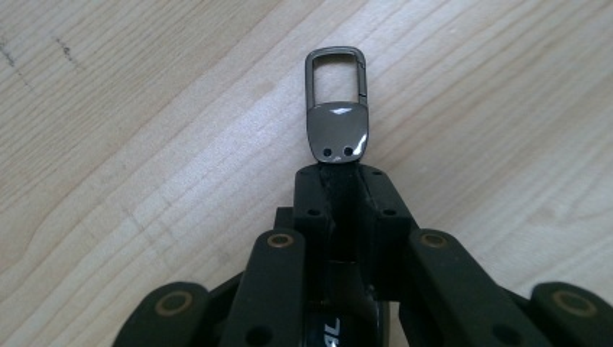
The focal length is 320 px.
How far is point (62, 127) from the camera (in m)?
0.12
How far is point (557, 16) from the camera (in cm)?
11.2
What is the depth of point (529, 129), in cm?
11.6
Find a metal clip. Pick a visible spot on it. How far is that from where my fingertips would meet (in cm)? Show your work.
Where the fingertips would meet: pixel (333, 194), depth ≈ 11.4 cm
Metal clip: pixel (337, 119), depth ≈ 9.1 cm
Forward = object depth - fingertip depth = 9.1 - 11.4 = -2.3 cm
Right of the fingertips ≈ -0.1 cm
Down from the fingertips ≈ -2.3 cm
Straight-line distance = √(forward² + right² + down²) = √((-2.3)² + (-0.1)² + (-2.3)²) = 3.3 cm
